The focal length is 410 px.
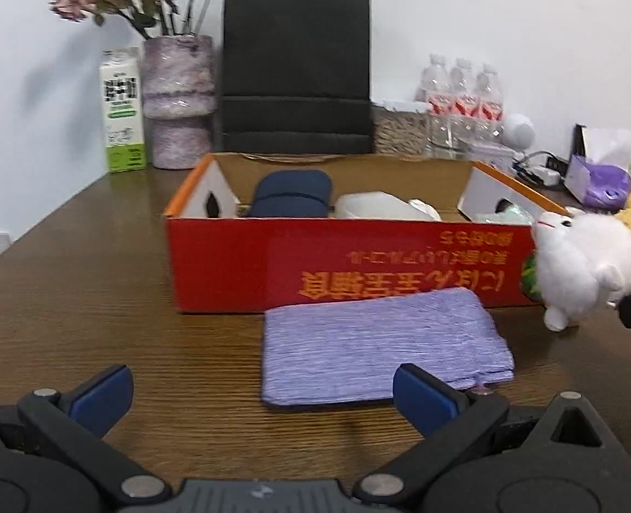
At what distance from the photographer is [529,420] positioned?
8.5 cm

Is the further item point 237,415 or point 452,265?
point 452,265

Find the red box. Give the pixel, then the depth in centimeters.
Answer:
(321, 267), 26.7 centimeters

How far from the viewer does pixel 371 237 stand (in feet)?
0.855

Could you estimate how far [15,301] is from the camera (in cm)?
27.3

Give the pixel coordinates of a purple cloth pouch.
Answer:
(381, 349)

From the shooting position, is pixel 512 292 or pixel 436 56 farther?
pixel 436 56

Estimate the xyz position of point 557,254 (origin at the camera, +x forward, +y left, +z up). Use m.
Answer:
(0.181, -0.124, 0.002)

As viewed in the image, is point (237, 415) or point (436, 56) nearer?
point (237, 415)

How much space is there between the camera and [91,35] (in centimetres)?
65.1

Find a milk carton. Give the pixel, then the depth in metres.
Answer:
[122, 111], 0.642 metres

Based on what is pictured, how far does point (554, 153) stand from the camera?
0.847 meters

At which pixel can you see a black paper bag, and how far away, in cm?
(296, 70), 63.9 cm

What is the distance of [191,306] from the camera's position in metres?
0.273

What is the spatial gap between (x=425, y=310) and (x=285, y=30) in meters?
0.557

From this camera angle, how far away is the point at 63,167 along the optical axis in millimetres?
757

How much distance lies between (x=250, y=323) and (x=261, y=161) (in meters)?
0.241

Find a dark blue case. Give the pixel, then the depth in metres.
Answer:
[291, 193], 0.345 metres

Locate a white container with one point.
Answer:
(370, 207)

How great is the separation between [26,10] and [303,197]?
81.2 centimetres

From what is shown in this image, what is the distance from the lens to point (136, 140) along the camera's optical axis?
0.672 meters

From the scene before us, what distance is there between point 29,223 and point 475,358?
3.195 feet

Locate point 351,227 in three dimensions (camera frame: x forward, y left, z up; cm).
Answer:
(25.6, -2.2, 1.8)
